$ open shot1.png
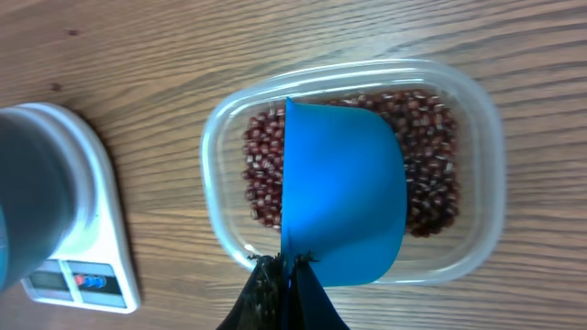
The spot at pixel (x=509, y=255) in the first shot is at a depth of 0.206 m.
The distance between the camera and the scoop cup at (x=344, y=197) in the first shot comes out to 0.106 m.
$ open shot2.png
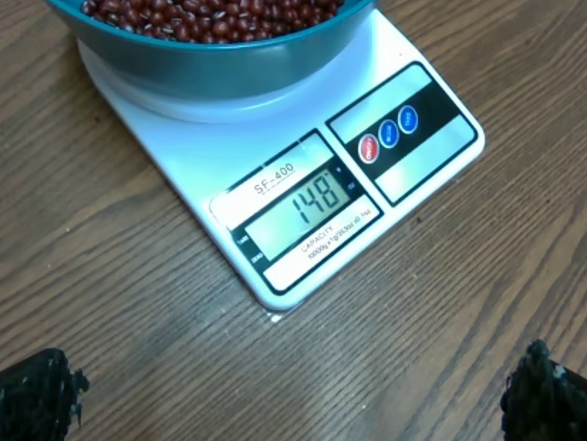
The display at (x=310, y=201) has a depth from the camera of 0.226 m.
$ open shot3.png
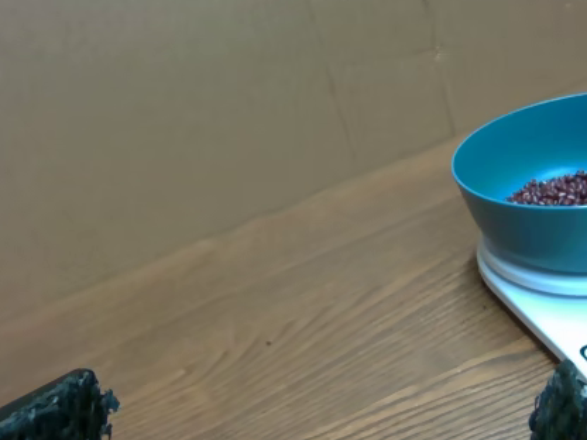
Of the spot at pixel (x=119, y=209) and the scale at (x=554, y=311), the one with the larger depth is the spot at pixel (x=119, y=209).
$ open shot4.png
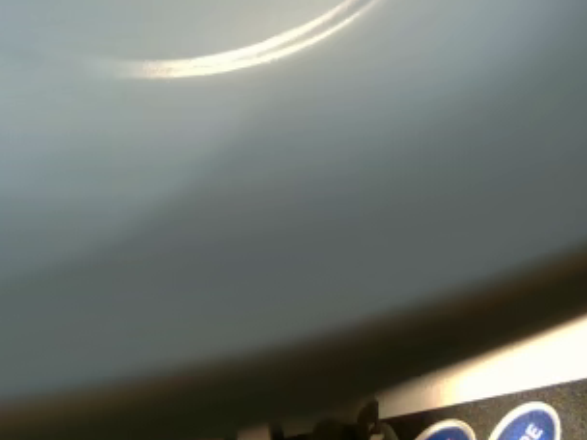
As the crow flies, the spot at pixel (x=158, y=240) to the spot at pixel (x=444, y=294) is 0.047 m.
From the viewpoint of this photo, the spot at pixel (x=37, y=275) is 0.099 m away.
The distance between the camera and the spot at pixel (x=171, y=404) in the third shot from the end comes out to 0.209 m.
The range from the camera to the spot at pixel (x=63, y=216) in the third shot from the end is 0.232 m.
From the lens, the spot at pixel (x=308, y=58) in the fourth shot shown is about 0.107 m away.
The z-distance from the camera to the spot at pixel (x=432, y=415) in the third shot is 0.271 m.
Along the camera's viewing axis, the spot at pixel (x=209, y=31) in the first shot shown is 0.239 m out.
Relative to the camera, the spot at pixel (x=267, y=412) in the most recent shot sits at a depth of 0.096 m.
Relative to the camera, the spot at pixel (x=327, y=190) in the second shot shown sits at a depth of 0.228 m.
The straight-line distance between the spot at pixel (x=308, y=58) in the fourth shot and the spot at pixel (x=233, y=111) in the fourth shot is 0.016 m.
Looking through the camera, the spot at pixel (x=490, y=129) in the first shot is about 0.133 m away.
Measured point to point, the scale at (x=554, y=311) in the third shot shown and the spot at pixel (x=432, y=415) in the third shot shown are 0.102 m apart.
